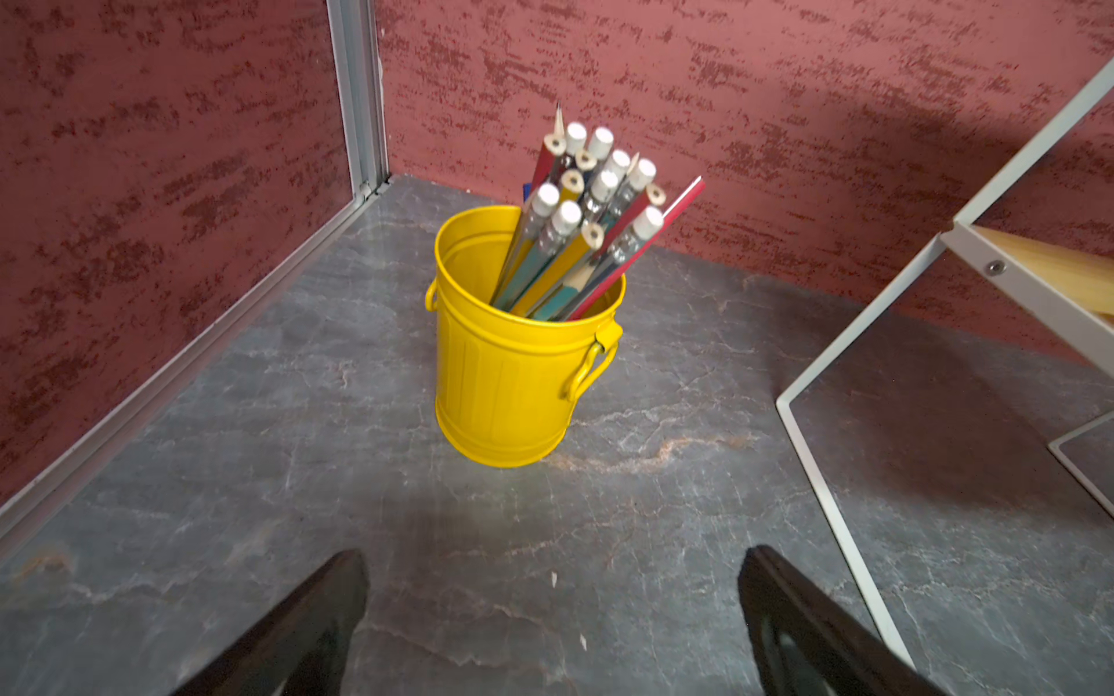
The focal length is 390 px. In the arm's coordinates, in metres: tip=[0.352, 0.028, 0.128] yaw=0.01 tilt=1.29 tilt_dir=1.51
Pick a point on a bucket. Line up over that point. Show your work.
Bucket: pixel (505, 385)
Going straight down, the gripper lands at: (496, 670)
Error right in the image: about -0.014 m (measured in the arm's xy plane; from this camera angle, the point appears right of the landing spot)
Error up in the image: about 0.091 m
Image right, in the arm's axes = (cos(yaw), sin(yaw)) = (cos(0.01), sin(0.01)) = (1.000, 0.010)
Image up, in the arm's axes = (-sin(yaw), cos(yaw)) = (-0.010, 1.000)
Move = error right * image right + error up * image up = -0.014 * (1.000, 0.010) + 0.091 * (-0.010, 1.000) = (-0.015, 0.091) m
New position = tip + move = (0.352, 0.028) + (-0.015, 0.091) = (0.337, 0.119) m
Length of the move = sqrt((-0.015)^2 + 0.091^2) = 0.092 m
Lined up before moving (within 0.02 m)? 0.092 >= 0.02, so no
